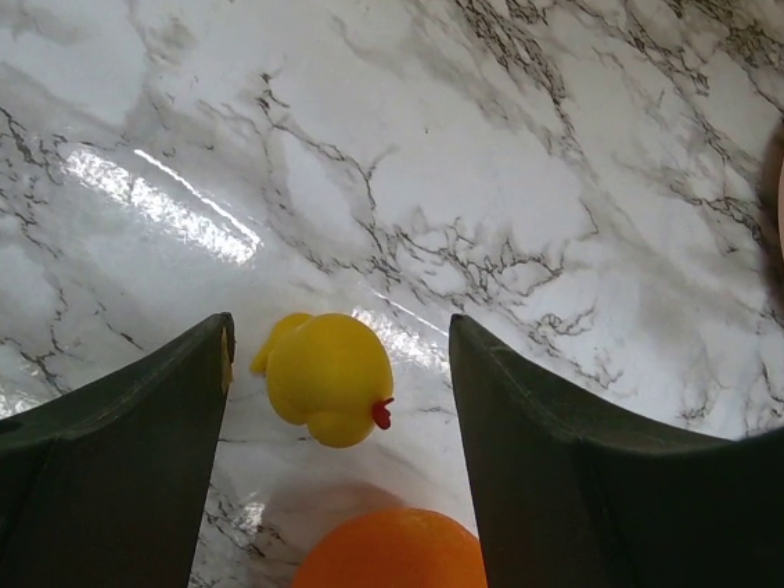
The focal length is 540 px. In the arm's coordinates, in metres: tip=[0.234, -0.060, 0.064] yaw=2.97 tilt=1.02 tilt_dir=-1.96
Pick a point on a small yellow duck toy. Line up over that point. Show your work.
Small yellow duck toy: at (327, 377)
Where the gripper would land: (330, 329)
Gap right in the picture ≈ -0.003 m
Gap up in the picture ≈ -0.014 m
Picture right, in the arm's axes = (cos(yaw), sin(yaw)) = (cos(2.97), sin(2.97)) = (-0.985, 0.171)
Picture up, in the arm's axes = (-sin(yaw), cos(yaw)) = (-0.171, -0.985)
Move = gap right × picture right + gap up × picture up = -0.003 × (-0.985, 0.171) + (-0.014) × (-0.171, -0.985) = (0.005, 0.013) m
Target = tip + move = (0.234, -0.060) + (0.005, 0.013) = (0.239, -0.047) m
Length of the move = √(0.005² + 0.013²) = 0.014 m
Already lined up (within 0.02 m)? 0.014 < 0.02, so yes
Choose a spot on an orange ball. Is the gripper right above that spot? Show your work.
Orange ball: at (394, 554)
Where the gripper would land: (330, 329)
Gap right in the picture ≈ 0.018 m
Gap up in the picture ≈ -0.065 m
Picture right, in the arm's axes = (cos(yaw), sin(yaw)) = (cos(2.97), sin(2.97)) = (-0.985, 0.171)
Picture up, in the arm's axes = (-sin(yaw), cos(yaw)) = (-0.171, -0.985)
Move = gap right × picture right + gap up × picture up = 0.018 × (-0.985, 0.171) + (-0.065) × (-0.171, -0.985) = (-0.007, 0.067) m
Target = tip + move = (0.234, -0.060) + (-0.007, 0.067) = (0.227, 0.007) m
Length of the move = √((-0.007)² + 0.067²) = 0.067 m
Lined up (within 0.02 m)? 0.067 ≥ 0.02, so no
